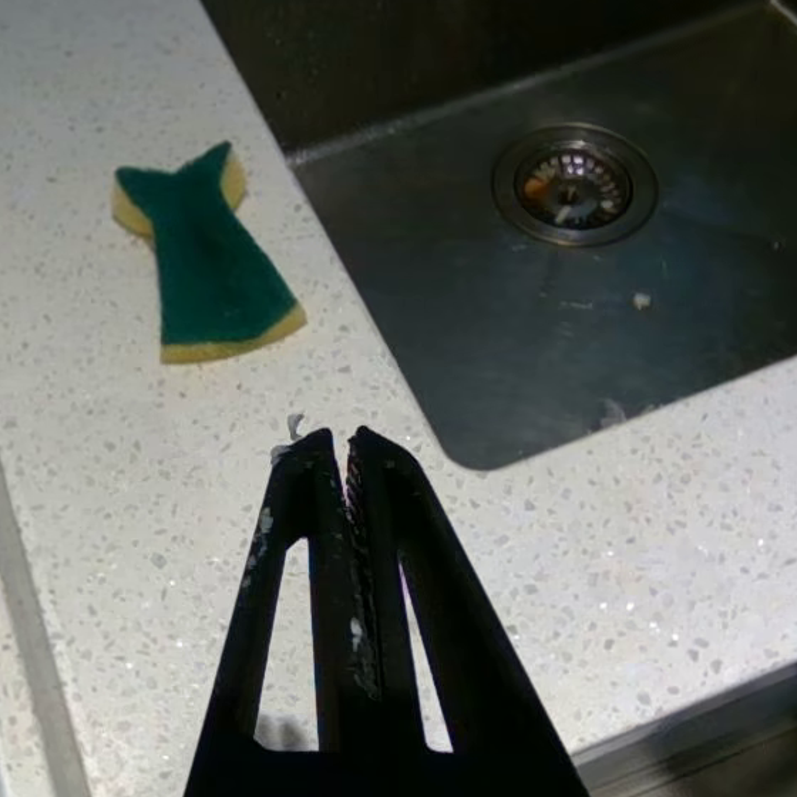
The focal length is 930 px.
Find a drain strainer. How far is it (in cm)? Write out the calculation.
Position in the image: (575, 177)
Opposite edges: (494, 185), (656, 185)
Apparent size = 656 - 494 = 162 px
True size ~ 11.2 cm
Distance = focal length * true size / apparent size = 930 * 11.2 / 162 = 64.3 cm
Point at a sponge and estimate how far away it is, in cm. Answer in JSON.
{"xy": [234, 309], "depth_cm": 32.7}
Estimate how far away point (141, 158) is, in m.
0.38
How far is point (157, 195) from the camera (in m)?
0.35
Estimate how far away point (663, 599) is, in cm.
30.3
